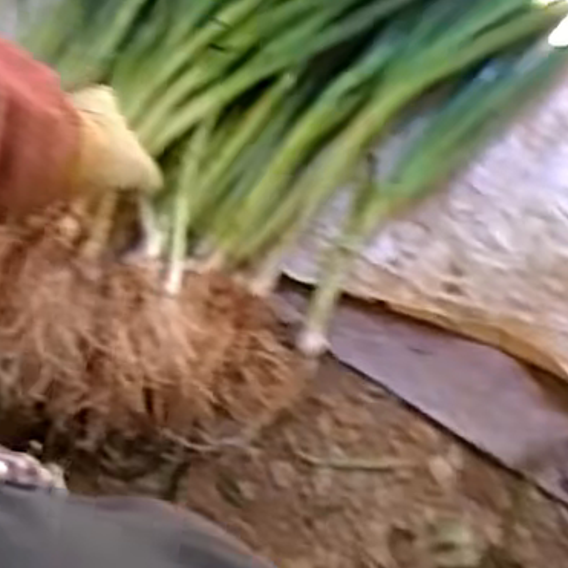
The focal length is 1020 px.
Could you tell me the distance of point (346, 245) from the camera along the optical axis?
0.74 m

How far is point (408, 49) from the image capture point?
0.74 metres

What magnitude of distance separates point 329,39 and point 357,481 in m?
0.32

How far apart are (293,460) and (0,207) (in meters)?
0.29

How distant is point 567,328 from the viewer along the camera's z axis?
2.396 ft

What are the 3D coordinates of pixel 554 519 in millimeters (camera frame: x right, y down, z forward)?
(190, 163, 724)

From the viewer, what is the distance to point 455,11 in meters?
0.75

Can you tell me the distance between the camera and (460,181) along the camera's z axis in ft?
2.50

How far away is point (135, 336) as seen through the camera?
683mm

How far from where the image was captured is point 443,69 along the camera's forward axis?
0.75 metres

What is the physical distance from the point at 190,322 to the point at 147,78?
16.7 cm

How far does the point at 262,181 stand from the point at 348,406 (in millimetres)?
172

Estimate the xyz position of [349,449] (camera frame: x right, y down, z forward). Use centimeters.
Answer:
(4.8, 11.5, 74.3)

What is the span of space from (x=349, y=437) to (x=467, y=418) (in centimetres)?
8.6

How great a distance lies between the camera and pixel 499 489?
2.402 feet

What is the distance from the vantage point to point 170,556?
38.0cm

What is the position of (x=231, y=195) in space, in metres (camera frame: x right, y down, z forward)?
(-0.036, -0.064, 0.734)

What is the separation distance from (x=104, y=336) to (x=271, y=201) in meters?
0.15
